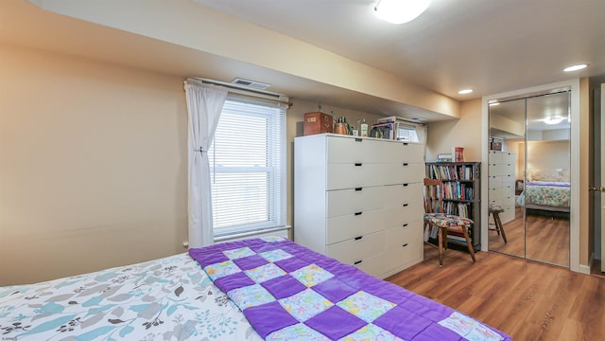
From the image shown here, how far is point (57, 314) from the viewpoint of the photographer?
1.02m

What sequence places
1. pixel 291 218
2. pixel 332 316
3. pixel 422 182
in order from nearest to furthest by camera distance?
pixel 332 316
pixel 291 218
pixel 422 182

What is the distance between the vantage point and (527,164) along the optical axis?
10.9 ft

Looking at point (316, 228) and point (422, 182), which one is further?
point (422, 182)

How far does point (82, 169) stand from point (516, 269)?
4.47 meters

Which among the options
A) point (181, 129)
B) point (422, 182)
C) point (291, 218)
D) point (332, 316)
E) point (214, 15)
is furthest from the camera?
point (422, 182)

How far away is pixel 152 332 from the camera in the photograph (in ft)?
3.04

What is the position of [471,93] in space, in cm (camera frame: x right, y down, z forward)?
(234, -107, 350)

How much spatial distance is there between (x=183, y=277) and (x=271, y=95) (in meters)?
1.81

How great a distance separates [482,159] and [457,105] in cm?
90

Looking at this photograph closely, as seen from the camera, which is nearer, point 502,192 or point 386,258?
point 386,258

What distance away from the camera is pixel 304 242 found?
2.58 metres

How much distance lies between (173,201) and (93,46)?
1161 millimetres

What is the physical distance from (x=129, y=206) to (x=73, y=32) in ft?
3.77

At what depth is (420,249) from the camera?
10.8 feet

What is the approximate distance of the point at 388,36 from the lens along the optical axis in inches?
77.9

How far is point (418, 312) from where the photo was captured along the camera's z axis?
102 cm

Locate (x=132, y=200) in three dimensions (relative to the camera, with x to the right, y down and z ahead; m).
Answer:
(-1.28, 0.22, 1.91)

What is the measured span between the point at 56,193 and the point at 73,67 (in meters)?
0.85

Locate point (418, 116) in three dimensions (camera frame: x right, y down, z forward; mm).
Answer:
(1749, -807, 3822)

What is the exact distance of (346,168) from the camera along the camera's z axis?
8.04ft

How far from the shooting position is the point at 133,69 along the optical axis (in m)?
1.90
